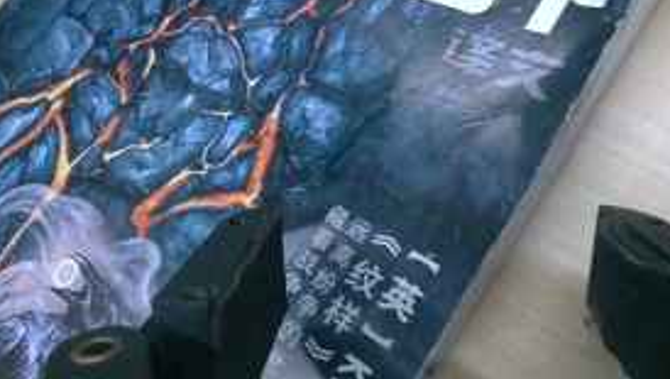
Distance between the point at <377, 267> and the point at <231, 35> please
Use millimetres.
83 mm
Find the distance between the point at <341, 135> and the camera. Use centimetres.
13 cm
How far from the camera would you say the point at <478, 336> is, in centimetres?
11 cm
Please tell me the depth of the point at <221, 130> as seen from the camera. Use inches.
6 in
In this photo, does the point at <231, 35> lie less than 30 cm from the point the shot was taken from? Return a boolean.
True
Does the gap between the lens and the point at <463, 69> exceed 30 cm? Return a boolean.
False
